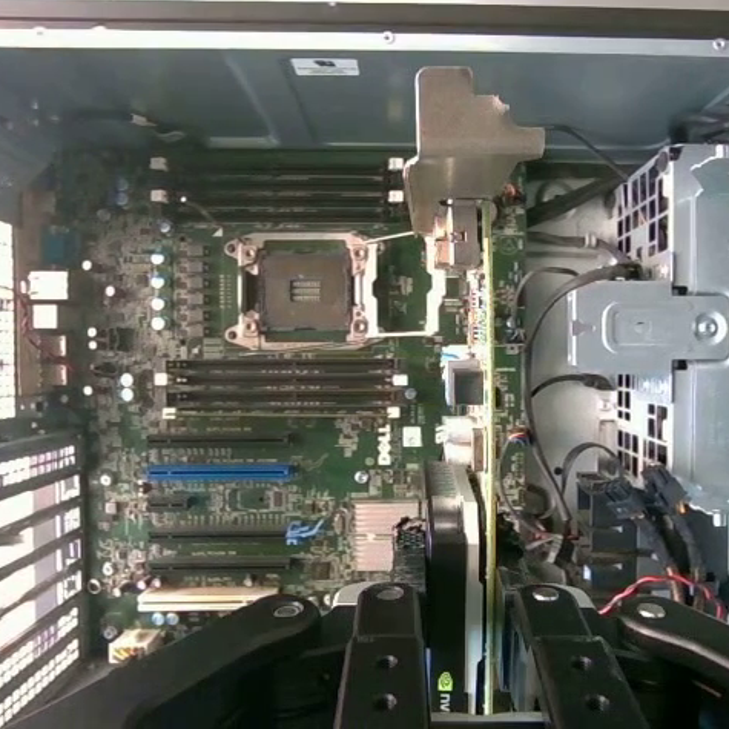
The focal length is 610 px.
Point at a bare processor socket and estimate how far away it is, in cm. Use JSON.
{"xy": [309, 286], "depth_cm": 38.7}
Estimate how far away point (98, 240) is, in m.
0.384
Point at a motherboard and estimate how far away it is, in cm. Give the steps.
Location: (292, 392)
Endpoints: (81, 406), (519, 393)
Apparent size = √((519 - 81)² + (406 - 393)²) = 438 px
Physical size ≈ 28.1 cm
Depth = focal length · physical size / apparent size = 610 · 28.1 / 438 = 39.1 cm
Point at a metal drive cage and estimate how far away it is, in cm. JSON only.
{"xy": [725, 329], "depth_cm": 31.9}
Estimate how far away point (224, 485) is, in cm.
38.9
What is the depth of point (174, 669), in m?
0.083
